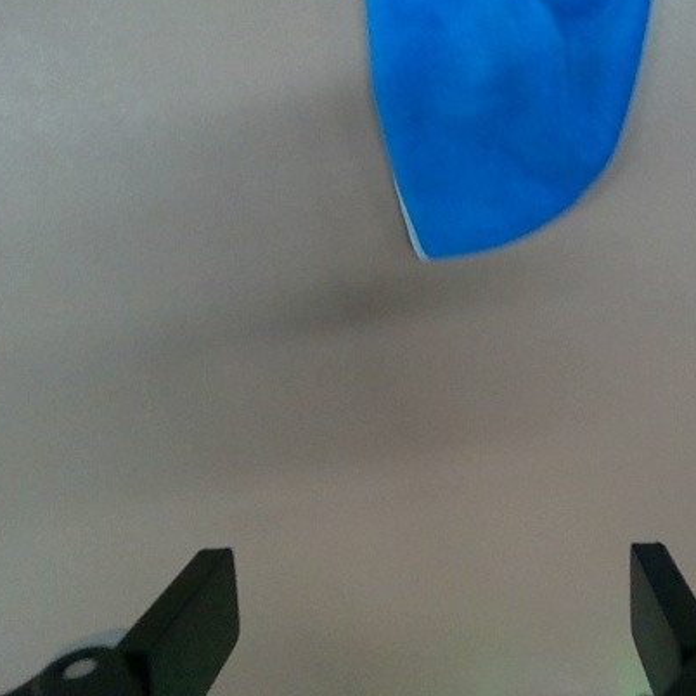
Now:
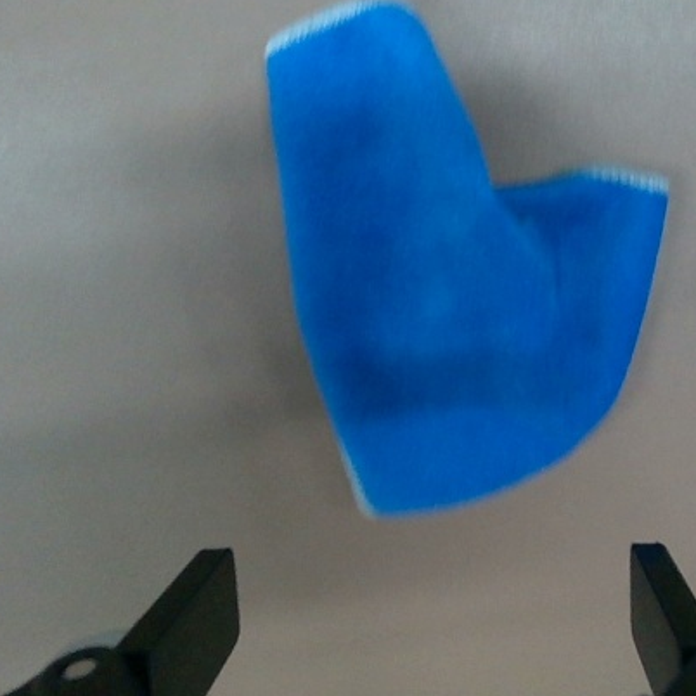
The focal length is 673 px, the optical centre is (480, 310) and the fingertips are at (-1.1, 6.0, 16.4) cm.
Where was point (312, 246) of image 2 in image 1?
[388, 28]
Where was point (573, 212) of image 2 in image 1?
[581, 7]
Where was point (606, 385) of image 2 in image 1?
[602, 149]
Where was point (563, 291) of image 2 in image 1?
[572, 71]
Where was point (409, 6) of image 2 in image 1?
out of view
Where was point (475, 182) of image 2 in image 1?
out of view
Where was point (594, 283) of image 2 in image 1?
[595, 61]
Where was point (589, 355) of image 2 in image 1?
[590, 124]
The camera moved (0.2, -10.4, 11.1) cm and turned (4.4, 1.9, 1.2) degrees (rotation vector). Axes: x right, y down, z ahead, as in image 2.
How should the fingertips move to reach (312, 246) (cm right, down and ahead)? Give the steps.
Same point in image 1: (388, 28)
Lens distortion: small
Corrected for the turn = (388, 28) rotated by (-4.4, -1.9, -1.2) degrees = (363, 88)
Disparity in y = 88 - 246 = -158 px
Pixels from centre = 88 - 310 = -222 px
Depth = (focal length · move down - pixels from centre · move ahead) / disparity = (673 · (-10.4) - (-222) · 11.1) / (-158) = (-6999.2 - (-2464.2)) / (-158) = -4535 / (-158) = 28.7 cm
Right of the camera = (x - centre x) · depth / focal length = (312 - 480) · 28.7 / 673 = -7.2 cm
Down from the camera = (y - centre y) · depth / focal length = (246 - 310) · 28.7 / 673 = -2.7 cm
From the fingertips = (right, down, depth) - fingertips = (-7.2, -2.7, 28.7) - (-1.1, 6.0, 16.4) = (-6.1, -8.7, 12.3) cm
Would closing now pinch that exact spot? no
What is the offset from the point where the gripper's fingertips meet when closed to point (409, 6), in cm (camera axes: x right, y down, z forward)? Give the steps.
Same point in image 1: out of view, so can't triangulate
Estimated depth ≈ 27.0 cm
Right of the camera = (x - centre x) · depth / focal length = (409 - 480) · 27.0 / 673 = -2.8 cm
Down from the camera = (y - centre y) · depth / focal length = (6 - 310) · 27.0 / 673 = -12.2 cm
From the fingertips = (right, down, depth) - fingertips = (-2.8, -12.2, 27.0) - (-1.1, 6.0, 16.4) = (-1.7, -18.2, 10.6) cm
Would closing now pinch that exact spot? no
